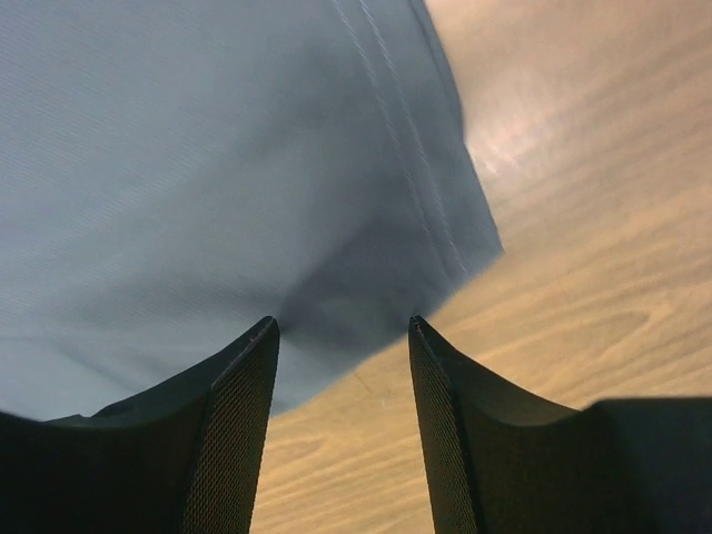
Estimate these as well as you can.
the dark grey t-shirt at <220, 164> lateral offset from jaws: 1.6 in to the left
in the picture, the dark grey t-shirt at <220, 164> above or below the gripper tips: above
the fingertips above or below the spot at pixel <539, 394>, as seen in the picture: above
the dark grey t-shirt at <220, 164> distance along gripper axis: 1.7 in
